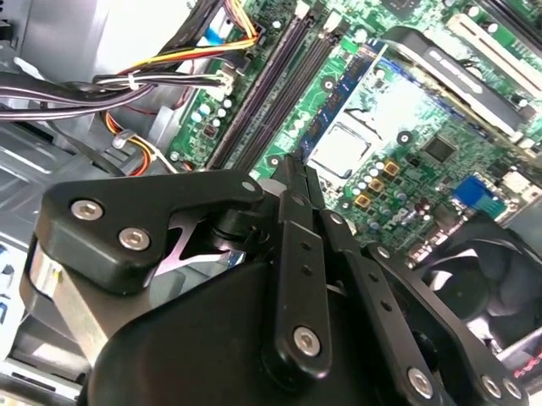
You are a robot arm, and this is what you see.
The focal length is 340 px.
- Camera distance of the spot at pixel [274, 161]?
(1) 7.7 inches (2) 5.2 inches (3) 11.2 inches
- (3) 11.2 inches
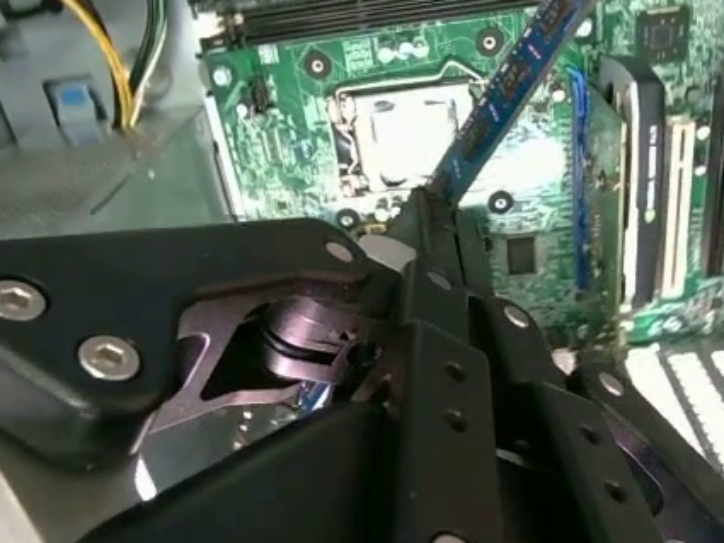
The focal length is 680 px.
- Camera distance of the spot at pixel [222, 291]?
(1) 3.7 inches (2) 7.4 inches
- (1) 3.7 inches
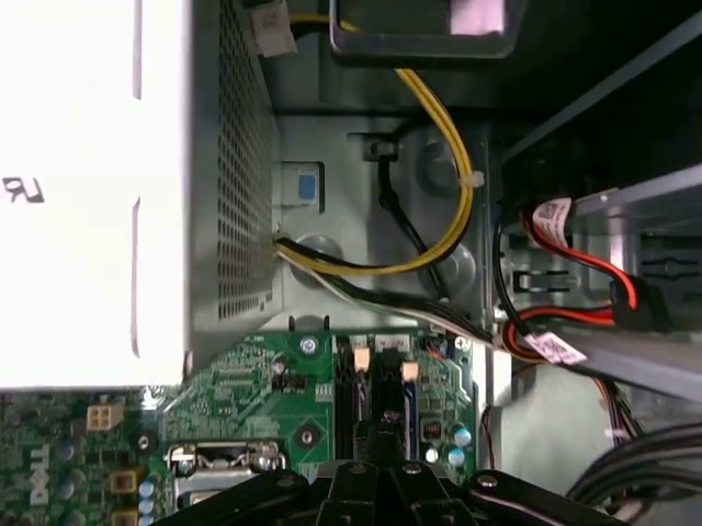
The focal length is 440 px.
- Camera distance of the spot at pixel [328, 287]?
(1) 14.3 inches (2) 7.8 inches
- (2) 7.8 inches
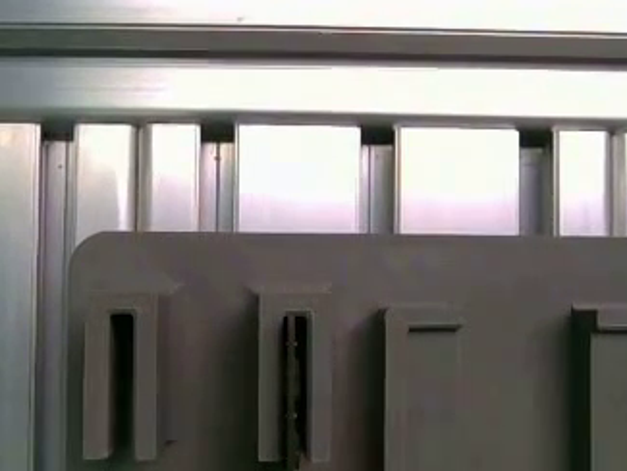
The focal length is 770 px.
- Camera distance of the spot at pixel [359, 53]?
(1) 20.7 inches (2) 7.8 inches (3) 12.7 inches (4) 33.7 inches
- (2) 7.8 inches
